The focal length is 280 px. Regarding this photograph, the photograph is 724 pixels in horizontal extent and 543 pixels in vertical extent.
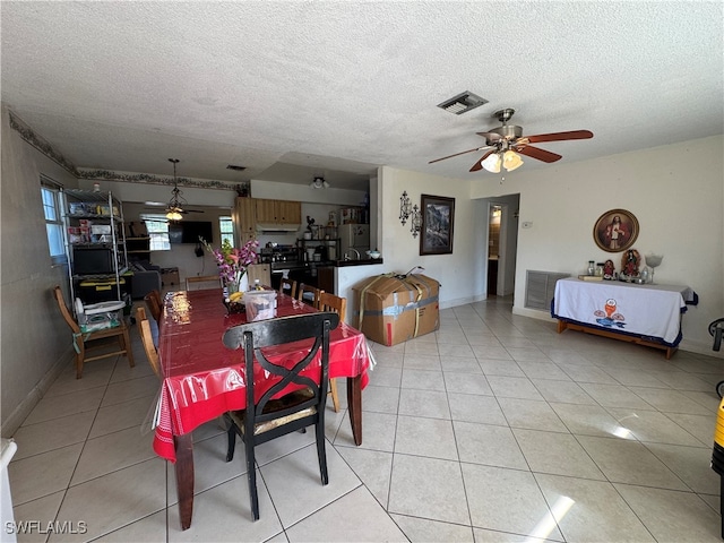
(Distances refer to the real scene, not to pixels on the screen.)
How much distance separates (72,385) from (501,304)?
629 cm

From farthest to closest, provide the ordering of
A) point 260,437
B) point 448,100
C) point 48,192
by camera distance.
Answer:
point 48,192
point 448,100
point 260,437

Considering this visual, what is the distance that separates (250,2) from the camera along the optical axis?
4.10 feet

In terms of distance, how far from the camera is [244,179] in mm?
5527

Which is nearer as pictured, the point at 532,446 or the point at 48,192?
the point at 532,446

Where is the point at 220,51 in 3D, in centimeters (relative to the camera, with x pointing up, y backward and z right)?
(124, -158, -80)

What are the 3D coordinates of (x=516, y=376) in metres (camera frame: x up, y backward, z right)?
(-1.03, -2.76, 1.52)

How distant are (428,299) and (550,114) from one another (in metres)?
2.38

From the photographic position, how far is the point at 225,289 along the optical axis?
2.61 m

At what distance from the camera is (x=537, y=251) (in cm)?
458

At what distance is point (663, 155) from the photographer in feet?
11.0

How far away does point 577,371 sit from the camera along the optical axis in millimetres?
2850

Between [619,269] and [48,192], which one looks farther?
[619,269]

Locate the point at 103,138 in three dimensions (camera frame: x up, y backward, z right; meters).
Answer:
(1.49, -3.13, -2.89)

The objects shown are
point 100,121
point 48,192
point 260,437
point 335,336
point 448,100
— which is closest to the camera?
point 260,437

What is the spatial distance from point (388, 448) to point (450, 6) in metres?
2.43

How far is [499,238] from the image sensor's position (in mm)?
6465

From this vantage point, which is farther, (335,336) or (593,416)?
(593,416)

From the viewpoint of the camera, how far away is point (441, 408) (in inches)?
88.4

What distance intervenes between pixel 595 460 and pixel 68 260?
5.52 meters

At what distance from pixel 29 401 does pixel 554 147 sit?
18.7 feet

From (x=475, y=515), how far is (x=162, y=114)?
3.57 meters

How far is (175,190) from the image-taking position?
16.5ft
